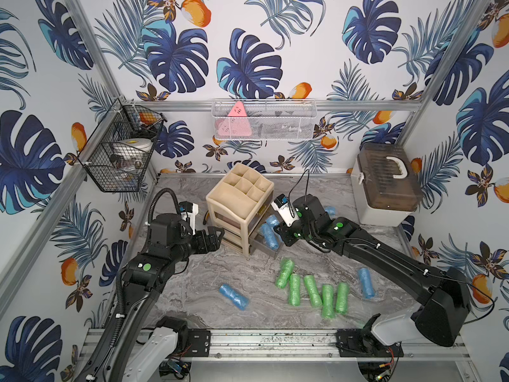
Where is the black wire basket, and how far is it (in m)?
(117, 155), 0.819 m
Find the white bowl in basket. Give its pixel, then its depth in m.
(134, 148), 0.807 m
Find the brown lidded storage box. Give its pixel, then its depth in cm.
(386, 180), 100.6 cm
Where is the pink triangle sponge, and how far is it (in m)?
(234, 125), 0.891 m
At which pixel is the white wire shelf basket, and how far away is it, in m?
(246, 119), 0.934 m
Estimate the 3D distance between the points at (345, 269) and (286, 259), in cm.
23.0
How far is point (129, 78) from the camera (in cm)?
88.0
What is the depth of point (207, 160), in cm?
122.6
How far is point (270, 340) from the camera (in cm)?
77.1
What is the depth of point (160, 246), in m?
0.527
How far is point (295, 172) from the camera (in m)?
1.284
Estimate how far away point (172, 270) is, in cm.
53.2
